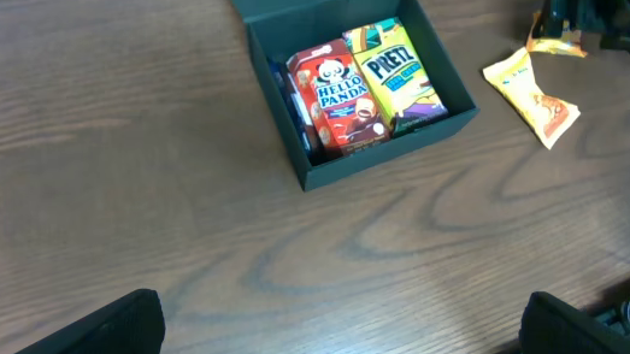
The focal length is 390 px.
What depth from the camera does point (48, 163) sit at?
44.4 cm

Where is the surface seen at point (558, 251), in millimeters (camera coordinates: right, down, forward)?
(291, 89, 449)

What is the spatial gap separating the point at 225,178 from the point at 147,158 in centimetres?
9.1

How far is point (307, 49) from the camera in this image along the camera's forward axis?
0.452 m

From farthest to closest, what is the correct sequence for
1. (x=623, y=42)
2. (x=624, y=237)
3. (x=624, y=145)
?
(x=624, y=145)
(x=624, y=237)
(x=623, y=42)

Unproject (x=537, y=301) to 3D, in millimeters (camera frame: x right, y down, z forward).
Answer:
(51, 28, 86)

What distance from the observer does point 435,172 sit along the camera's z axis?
468 mm

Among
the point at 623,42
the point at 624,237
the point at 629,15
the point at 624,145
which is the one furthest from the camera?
the point at 624,145

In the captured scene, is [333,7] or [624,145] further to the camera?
[624,145]

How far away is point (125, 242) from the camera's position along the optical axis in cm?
42.6

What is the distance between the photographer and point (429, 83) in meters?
0.456

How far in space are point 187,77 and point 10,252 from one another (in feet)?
0.855

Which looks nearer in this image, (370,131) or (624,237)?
(370,131)

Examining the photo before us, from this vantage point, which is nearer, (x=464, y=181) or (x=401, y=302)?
(x=401, y=302)

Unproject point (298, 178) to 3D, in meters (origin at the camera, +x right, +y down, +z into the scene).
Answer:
(-0.019, 0.002, 0.455)

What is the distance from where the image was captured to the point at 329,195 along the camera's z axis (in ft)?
1.484

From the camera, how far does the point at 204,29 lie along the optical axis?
0.504 m

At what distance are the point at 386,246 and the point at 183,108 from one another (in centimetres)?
28.6

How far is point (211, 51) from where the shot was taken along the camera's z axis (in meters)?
0.496

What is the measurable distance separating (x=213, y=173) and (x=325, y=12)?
225mm

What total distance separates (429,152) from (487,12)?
0.788 feet

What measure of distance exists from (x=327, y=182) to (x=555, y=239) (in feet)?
0.934

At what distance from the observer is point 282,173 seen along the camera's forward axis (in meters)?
0.456
